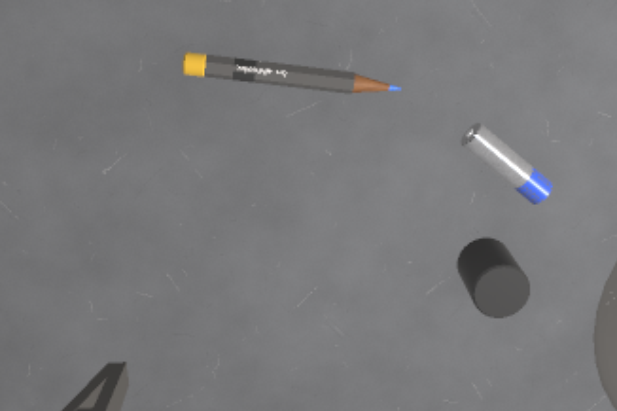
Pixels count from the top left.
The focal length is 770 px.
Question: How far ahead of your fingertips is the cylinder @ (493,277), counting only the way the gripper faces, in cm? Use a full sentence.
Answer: The along-axis distance from the fingertips to the cylinder @ (493,277) works out to 20.2 centimetres.

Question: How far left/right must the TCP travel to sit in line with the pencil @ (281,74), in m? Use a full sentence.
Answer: The lateral offset of the pencil @ (281,74) from the gripper fingertips is 0.027 metres to the left.

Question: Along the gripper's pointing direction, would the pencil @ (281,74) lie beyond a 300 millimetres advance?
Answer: no

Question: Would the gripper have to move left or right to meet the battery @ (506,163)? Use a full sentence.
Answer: Relative to the end effector, the battery @ (506,163) falls on the right.

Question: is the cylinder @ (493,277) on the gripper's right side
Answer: yes

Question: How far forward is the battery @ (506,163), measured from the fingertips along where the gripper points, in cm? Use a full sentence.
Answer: The forward offset of the battery @ (506,163) from the gripper's fingertips along the gripper's axis is 22.5 centimetres.

